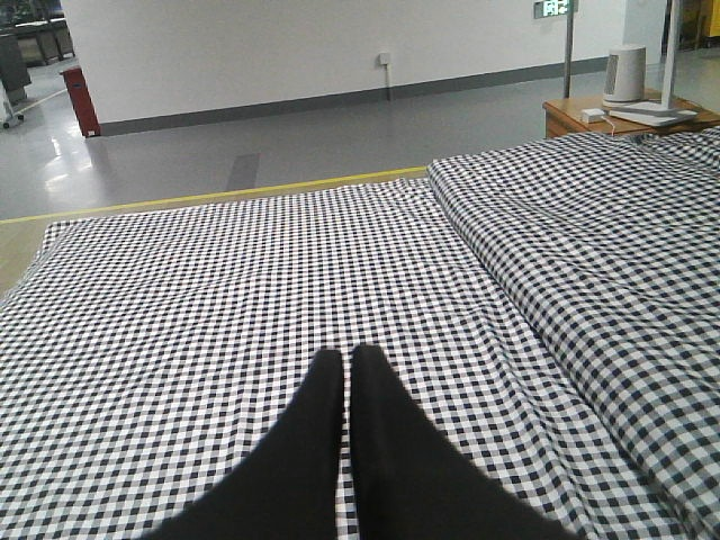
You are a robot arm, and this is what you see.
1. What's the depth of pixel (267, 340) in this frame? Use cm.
Close to 91.7 centimeters.
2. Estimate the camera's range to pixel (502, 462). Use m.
That's 0.644 meters.
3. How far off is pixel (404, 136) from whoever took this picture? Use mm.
Its depth is about 3693 millimeters.
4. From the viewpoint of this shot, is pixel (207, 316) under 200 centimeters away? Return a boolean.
true
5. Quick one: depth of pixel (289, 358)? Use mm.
865 millimeters, roughly.
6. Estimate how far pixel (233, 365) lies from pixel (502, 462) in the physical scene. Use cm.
They're about 42.2 centimeters apart.
